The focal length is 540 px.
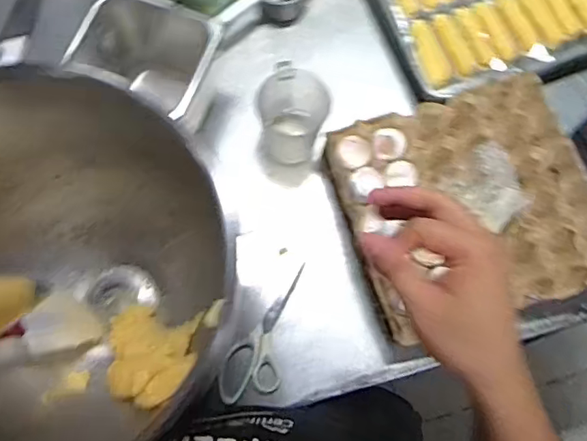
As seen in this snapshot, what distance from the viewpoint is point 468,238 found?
1.148 feet

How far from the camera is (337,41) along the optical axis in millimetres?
842

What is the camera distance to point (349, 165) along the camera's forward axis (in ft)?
2.26

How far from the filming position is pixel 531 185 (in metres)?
0.70

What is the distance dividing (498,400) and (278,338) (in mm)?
379

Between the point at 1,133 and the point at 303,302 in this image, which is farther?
the point at 303,302

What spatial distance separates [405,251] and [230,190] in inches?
16.95

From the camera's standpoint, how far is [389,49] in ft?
2.73

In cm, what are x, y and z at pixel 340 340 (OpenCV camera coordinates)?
(6.1, 15.6, 70.7)

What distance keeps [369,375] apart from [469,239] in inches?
15.29

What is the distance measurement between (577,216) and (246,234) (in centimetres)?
42.5

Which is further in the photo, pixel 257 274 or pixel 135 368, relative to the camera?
pixel 257 274

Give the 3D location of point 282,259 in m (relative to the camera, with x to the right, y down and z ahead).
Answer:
(-0.015, 0.054, 0.741)

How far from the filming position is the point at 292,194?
76.9 cm

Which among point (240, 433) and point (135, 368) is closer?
point (240, 433)

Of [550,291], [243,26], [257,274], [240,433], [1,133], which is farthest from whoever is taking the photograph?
[243,26]

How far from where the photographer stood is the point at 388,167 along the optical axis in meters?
0.69

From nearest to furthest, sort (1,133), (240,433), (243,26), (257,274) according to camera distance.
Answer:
(240,433)
(1,133)
(257,274)
(243,26)

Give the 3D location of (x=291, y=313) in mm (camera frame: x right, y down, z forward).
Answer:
(-3, 123, 715)

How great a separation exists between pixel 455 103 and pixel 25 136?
53.0cm

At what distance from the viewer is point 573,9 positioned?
31.84 inches

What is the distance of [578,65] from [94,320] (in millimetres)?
761

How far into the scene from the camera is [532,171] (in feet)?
2.29
